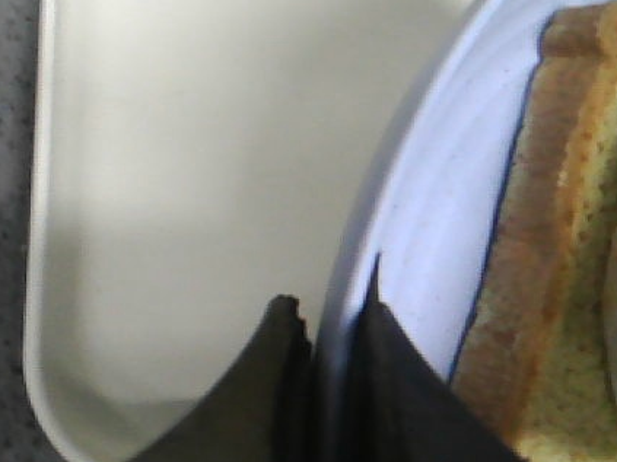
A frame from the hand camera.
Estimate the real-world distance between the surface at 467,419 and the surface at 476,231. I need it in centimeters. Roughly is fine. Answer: 8 centimeters.
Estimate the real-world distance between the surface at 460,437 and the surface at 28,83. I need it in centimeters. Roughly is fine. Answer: 16 centimeters.
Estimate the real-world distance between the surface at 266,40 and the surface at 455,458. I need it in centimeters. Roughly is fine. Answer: 19 centimeters.
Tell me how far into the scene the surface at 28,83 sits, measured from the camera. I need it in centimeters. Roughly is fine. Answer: 20 centimeters.
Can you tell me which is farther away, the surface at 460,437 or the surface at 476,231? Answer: The surface at 476,231.
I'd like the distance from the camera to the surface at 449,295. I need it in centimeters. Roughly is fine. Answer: 16 centimeters.
